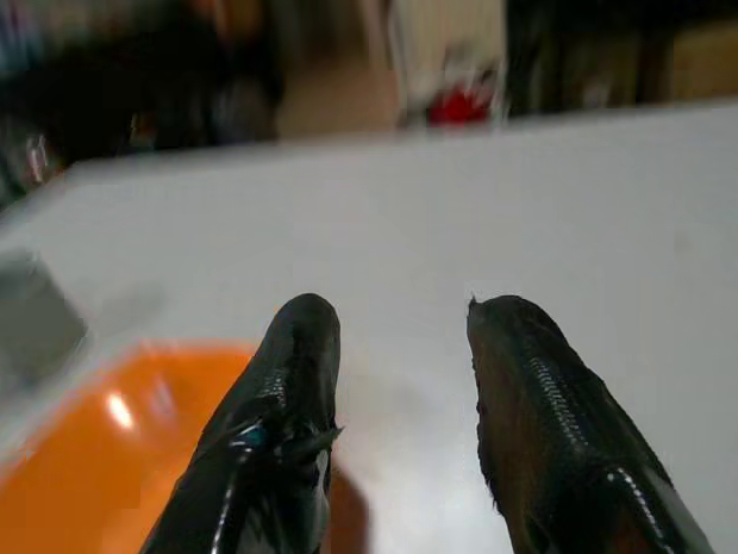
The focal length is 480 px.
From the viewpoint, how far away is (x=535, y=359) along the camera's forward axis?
72 millimetres

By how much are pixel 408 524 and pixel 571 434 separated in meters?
0.19

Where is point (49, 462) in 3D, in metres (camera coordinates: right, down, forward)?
(-0.174, 0.101, 0.262)

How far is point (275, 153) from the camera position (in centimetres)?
79.8

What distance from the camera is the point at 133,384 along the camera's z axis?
0.29 m

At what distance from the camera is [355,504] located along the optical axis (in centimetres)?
24.3

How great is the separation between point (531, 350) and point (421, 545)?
0.596ft

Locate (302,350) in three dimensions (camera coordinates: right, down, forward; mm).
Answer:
(-10, 12, 77)

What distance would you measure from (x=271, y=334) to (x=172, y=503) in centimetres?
3.1

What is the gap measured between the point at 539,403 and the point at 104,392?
0.29 m

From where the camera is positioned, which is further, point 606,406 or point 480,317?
point 480,317

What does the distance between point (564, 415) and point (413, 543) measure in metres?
0.19

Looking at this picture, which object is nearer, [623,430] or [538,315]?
[623,430]

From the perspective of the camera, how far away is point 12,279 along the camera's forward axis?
15.29 inches

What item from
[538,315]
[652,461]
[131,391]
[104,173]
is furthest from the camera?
[104,173]

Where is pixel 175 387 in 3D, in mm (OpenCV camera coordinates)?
(-118, 68, 294)

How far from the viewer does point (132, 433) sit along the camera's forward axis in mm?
284

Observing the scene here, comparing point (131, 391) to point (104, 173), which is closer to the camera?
point (131, 391)

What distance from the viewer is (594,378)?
0.07m

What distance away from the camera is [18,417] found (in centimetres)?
37.1

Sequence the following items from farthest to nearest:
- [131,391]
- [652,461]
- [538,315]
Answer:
[131,391]
[538,315]
[652,461]

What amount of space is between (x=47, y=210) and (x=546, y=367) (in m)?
0.97

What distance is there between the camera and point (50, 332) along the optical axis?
397mm
